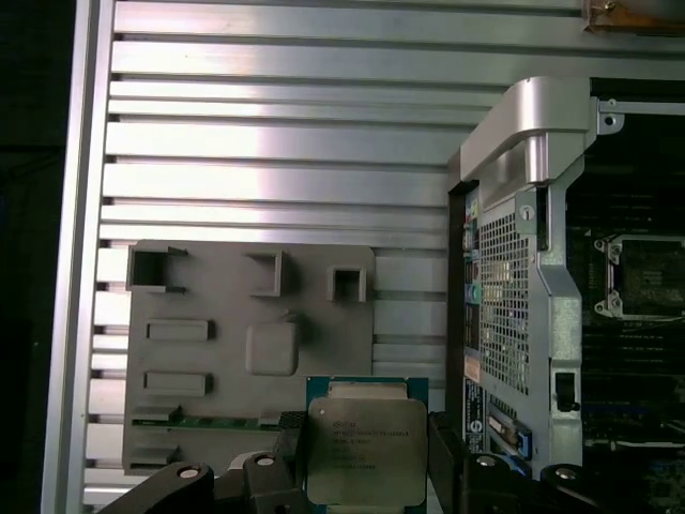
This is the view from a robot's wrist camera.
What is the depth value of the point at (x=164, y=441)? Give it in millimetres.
Close to 372 mm.

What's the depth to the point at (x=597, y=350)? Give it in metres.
It's roughly 0.365 m from the lens.

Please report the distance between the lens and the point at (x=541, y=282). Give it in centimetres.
Somewhere near 23.1 cm.

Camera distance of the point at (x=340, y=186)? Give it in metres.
Roughly 0.396 m.

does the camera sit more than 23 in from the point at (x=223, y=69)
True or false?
False

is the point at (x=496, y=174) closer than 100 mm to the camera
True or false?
False

